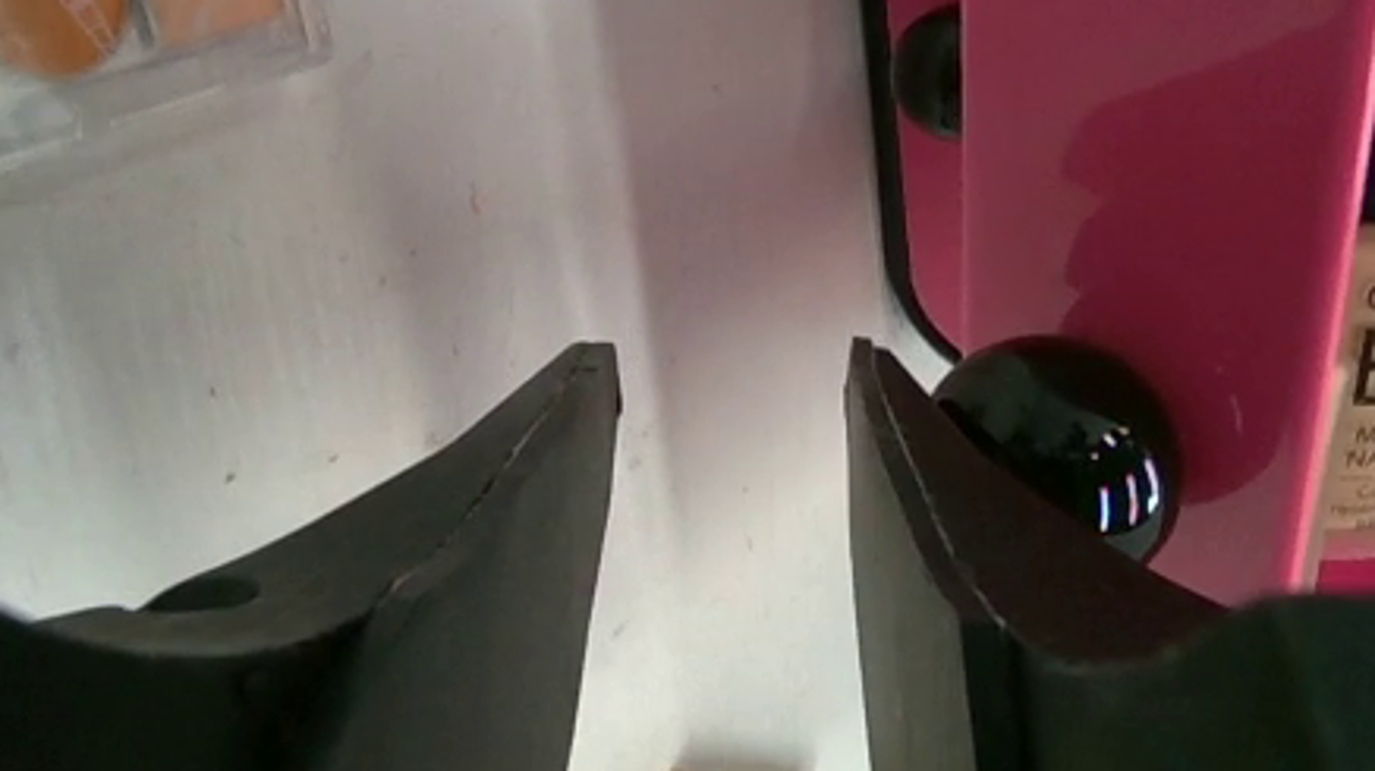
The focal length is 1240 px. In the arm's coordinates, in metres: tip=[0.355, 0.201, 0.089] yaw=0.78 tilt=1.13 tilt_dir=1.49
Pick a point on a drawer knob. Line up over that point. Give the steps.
Drawer knob: pixel (1058, 442)
Where the gripper would land: (337, 279)
Error right in the picture ≈ 0.005 m
Error up in the picture ≈ -0.001 m
Picture right, in the arm's axes = (cos(yaw), sin(yaw)) = (cos(0.78), sin(0.78)) = (0.711, 0.703)
Picture up, in the arm's axes = (-sin(yaw), cos(yaw)) = (-0.703, 0.711)
Move = error right · picture right + error up · picture up = 0.005 · (0.711, 0.703) + (-0.001) · (-0.703, 0.711) = (0.004, 0.003) m
New position = tip + move = (0.355, 0.201) + (0.004, 0.003) = (0.359, 0.204) m
Distance to move = √(0.004² + 0.003²) = 0.005 m
Lined up to begin with (within 0.02 m)? 0.005 < 0.02, so yes
